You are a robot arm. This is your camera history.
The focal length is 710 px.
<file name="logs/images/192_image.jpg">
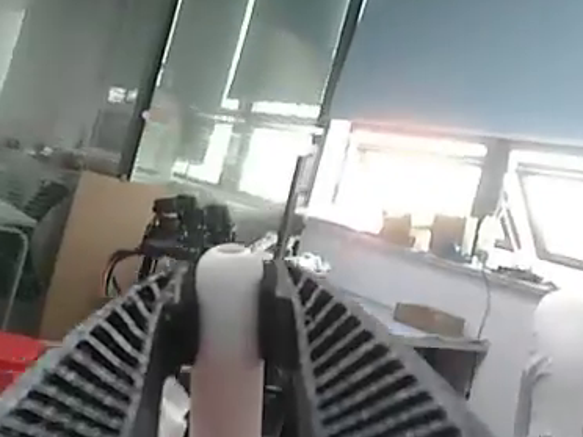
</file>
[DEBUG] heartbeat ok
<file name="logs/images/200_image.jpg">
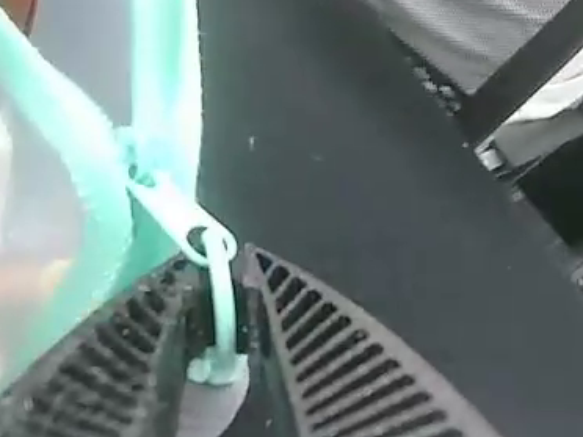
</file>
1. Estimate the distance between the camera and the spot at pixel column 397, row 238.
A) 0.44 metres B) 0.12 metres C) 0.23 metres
A) 0.44 metres
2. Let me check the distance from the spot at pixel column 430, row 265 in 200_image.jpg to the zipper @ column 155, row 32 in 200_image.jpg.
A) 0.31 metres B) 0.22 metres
A) 0.31 metres
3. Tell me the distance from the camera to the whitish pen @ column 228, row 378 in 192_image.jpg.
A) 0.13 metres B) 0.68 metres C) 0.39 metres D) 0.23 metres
A) 0.13 metres
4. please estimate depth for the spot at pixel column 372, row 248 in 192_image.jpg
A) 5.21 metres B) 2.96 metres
B) 2.96 metres
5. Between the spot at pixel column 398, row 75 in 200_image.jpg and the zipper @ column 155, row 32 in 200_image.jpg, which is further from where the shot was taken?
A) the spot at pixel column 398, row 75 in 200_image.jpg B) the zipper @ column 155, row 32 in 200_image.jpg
A) the spot at pixel column 398, row 75 in 200_image.jpg
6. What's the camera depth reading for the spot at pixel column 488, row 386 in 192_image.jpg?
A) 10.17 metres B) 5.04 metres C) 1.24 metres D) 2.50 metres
D) 2.50 metres
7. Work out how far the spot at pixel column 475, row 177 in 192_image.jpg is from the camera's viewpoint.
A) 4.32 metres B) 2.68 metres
B) 2.68 metres
